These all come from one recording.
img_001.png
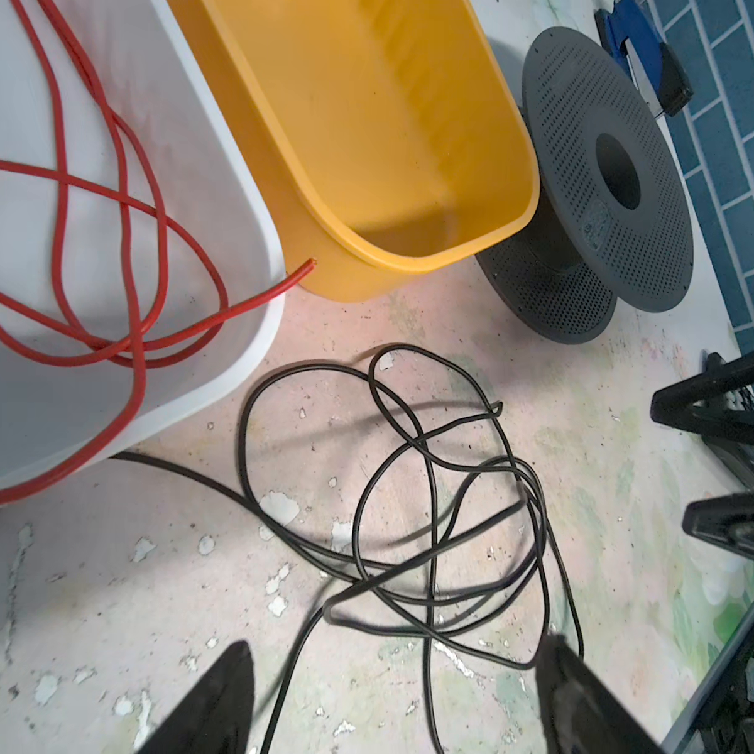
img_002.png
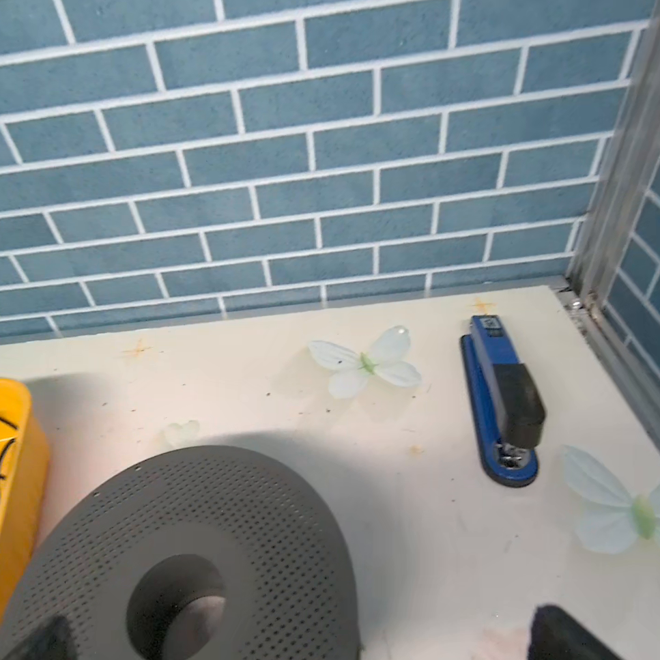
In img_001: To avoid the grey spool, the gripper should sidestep left.
